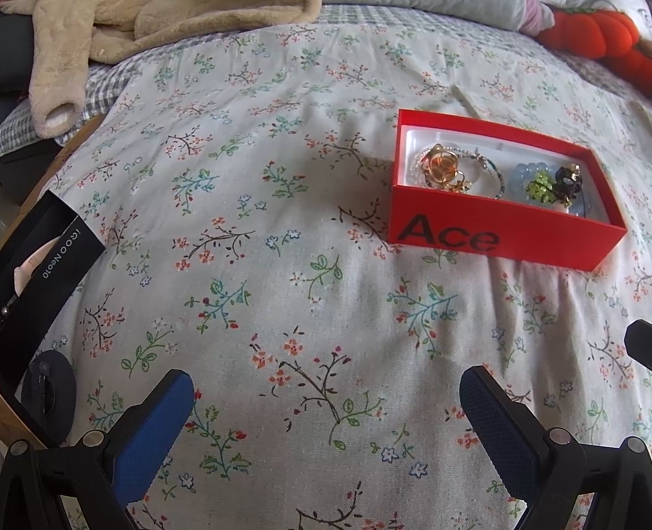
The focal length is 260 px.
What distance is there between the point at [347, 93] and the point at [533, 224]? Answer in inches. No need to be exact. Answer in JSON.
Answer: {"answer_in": 11}
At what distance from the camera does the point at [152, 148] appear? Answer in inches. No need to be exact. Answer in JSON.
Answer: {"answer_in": 12}
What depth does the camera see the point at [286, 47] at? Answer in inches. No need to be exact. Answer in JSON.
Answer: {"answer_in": 16}
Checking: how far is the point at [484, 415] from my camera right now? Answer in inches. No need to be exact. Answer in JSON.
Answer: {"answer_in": 3}
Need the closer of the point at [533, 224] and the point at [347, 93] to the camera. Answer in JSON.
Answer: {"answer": "point at [533, 224]"}
